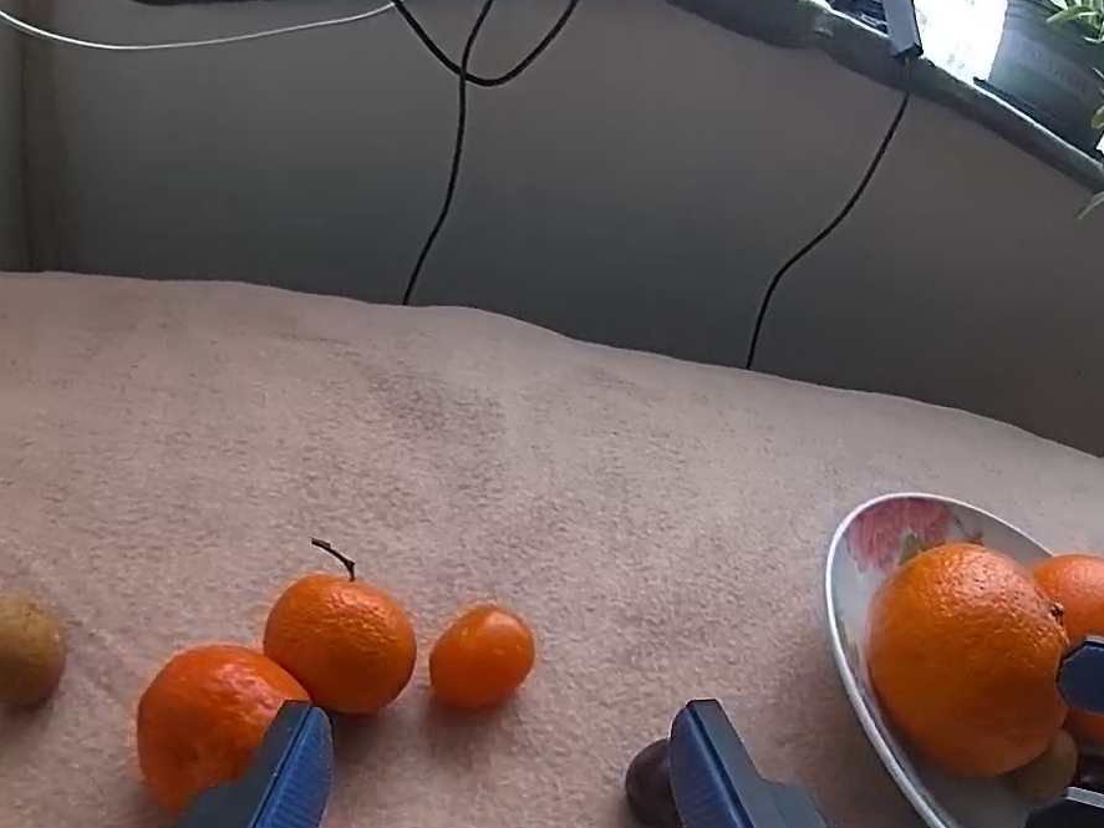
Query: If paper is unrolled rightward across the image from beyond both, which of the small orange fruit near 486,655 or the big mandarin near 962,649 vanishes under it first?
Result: the small orange fruit
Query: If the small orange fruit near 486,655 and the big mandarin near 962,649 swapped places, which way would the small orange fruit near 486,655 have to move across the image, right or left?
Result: right
